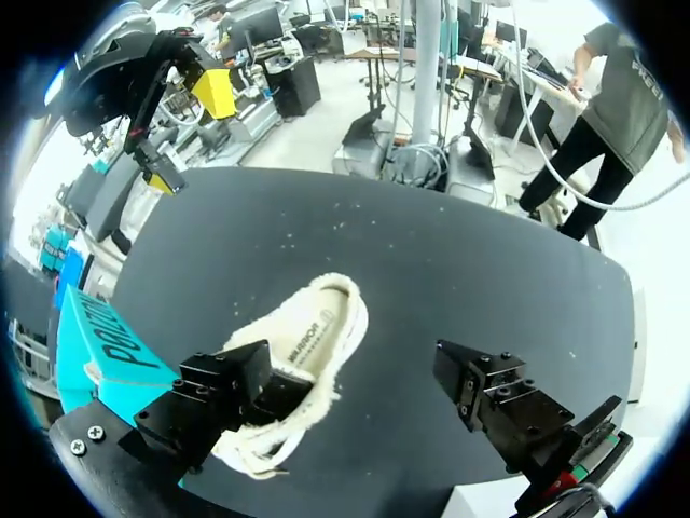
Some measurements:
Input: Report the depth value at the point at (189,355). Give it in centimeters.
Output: about 25.9 centimeters
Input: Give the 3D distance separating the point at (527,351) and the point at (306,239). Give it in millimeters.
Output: about 336 millimeters
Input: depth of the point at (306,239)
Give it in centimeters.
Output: about 31.2 centimeters
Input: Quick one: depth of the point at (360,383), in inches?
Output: about 9.0 inches
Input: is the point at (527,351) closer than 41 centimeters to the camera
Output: yes
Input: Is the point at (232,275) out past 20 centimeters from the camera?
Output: yes
